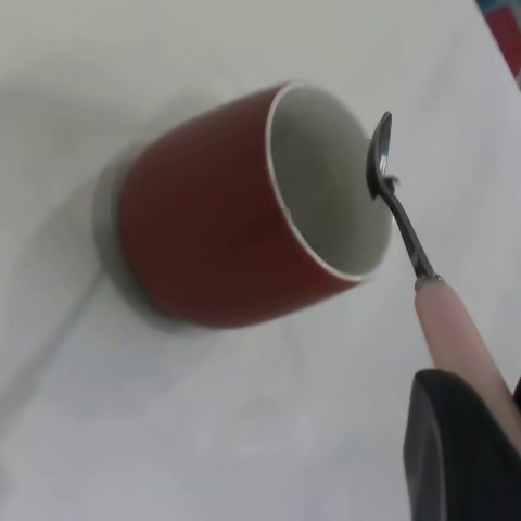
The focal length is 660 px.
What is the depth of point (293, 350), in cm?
36.2
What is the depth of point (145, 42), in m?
0.342
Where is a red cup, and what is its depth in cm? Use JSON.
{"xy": [251, 221], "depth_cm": 23.4}
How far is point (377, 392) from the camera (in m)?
0.409
